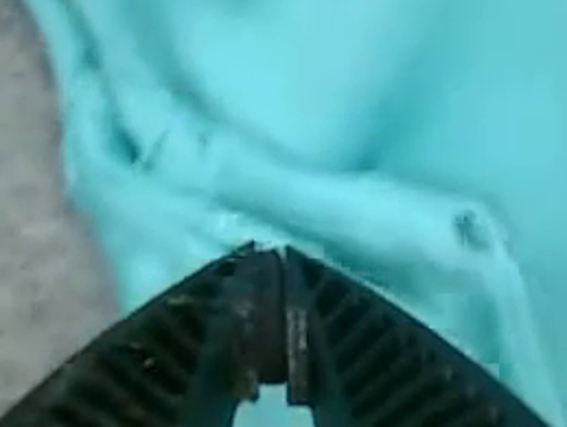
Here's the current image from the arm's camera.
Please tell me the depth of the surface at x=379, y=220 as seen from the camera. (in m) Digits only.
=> 0.143
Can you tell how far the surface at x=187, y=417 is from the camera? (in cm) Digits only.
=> 10.3
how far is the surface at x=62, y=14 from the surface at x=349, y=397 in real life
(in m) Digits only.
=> 0.068
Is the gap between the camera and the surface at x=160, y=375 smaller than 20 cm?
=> Yes
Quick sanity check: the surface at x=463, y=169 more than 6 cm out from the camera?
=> Yes
